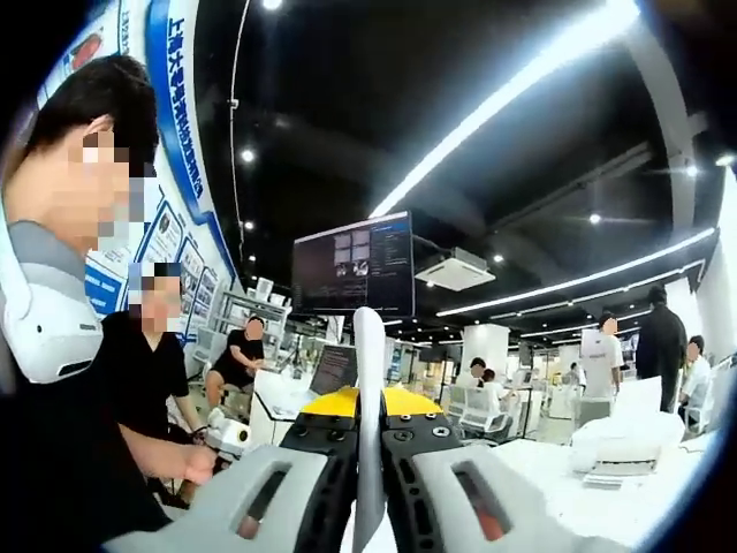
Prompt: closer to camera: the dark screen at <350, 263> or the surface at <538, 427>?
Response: The dark screen at <350, 263>

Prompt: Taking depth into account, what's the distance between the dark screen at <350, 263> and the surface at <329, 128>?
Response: Roughly 1.80 m

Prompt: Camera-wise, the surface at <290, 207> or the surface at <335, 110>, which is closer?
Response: The surface at <335, 110>

